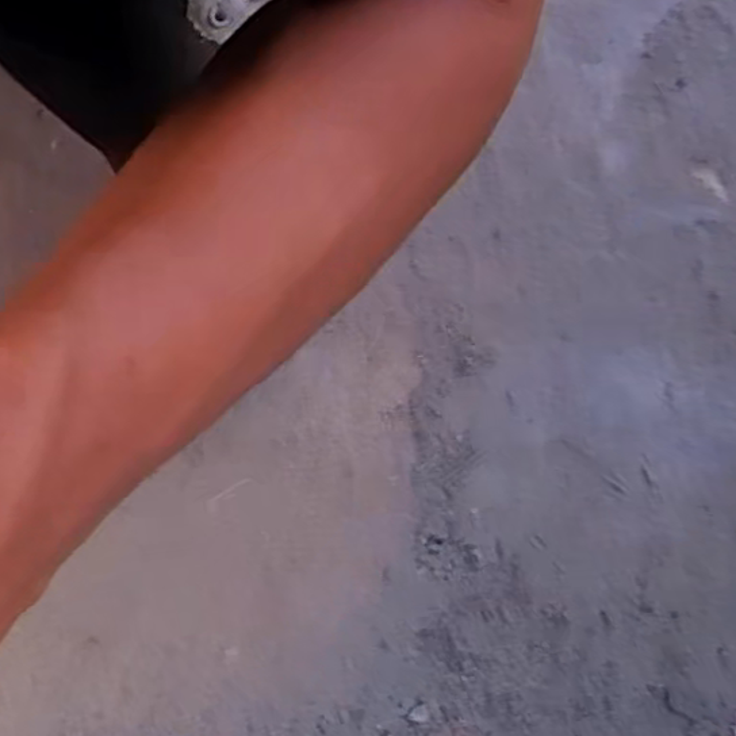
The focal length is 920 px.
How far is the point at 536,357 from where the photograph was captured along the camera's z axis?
443 millimetres

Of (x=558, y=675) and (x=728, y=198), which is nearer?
(x=558, y=675)

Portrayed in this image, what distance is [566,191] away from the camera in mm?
473

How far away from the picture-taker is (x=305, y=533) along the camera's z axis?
417 mm

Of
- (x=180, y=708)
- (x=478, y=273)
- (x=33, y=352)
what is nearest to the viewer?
(x=33, y=352)

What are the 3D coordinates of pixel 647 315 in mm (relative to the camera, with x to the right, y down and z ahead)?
(135, -25, 446)

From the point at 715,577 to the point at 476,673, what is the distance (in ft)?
0.38

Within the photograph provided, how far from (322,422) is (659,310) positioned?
0.563 ft

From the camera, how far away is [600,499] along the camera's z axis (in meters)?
0.42

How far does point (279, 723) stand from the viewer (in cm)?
39.4

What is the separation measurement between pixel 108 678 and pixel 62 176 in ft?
0.78

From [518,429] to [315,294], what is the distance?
0.749ft

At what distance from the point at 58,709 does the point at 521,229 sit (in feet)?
1.01

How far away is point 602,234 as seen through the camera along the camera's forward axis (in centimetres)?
46.0

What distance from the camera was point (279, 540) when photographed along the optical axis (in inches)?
16.38

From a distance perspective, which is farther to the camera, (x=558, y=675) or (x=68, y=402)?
(x=558, y=675)

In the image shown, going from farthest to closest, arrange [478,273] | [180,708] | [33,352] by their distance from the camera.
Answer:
[478,273] → [180,708] → [33,352]

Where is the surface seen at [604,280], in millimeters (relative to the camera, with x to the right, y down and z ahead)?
(115, -42, 450)

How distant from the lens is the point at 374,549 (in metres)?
0.41

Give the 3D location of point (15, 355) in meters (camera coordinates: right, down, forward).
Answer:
(-0.062, -0.002, 0.163)

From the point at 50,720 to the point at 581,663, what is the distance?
228 millimetres

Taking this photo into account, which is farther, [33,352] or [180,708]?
[180,708]

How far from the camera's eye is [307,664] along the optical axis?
40.1cm
